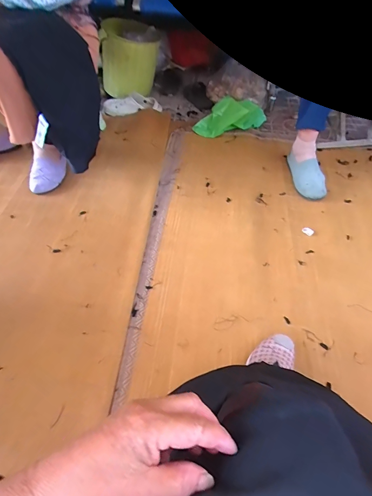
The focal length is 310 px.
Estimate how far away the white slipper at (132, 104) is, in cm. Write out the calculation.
Opposite edges: (101, 111), (160, 104)
Real size across the view: about 25.7 cm
Size in the image = sqrt((160 - 101)^2 + (111 - 104)^2) = 59 px
Distance = focal length * real size / size in the image = 310 * 25.7 / 59 = 135.0 cm
